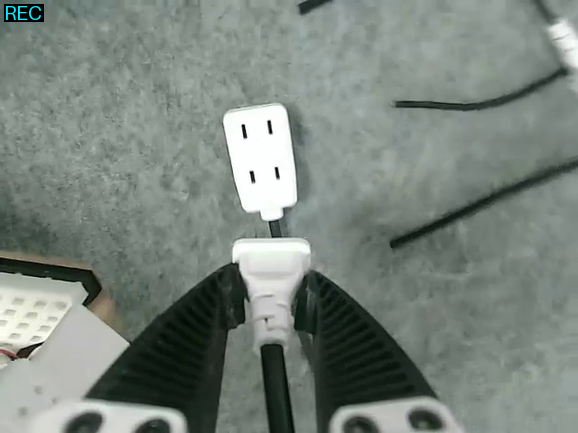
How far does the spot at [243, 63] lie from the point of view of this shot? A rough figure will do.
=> 0.20m
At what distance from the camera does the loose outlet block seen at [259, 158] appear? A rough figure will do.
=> 0.20m
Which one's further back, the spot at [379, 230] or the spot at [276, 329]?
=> the spot at [379, 230]
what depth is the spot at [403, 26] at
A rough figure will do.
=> 0.20m
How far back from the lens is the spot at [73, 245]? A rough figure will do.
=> 0.23m
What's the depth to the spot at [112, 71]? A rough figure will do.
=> 0.20m
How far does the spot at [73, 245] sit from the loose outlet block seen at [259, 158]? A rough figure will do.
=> 0.12m
